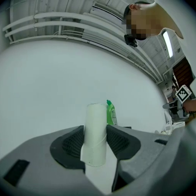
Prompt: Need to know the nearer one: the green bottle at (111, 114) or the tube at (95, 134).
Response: tube

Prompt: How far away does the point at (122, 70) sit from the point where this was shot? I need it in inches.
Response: 36.1

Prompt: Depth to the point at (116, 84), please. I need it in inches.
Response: 25.5

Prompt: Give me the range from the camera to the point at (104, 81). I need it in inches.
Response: 23.0

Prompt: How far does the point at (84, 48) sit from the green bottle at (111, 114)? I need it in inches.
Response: 42.7

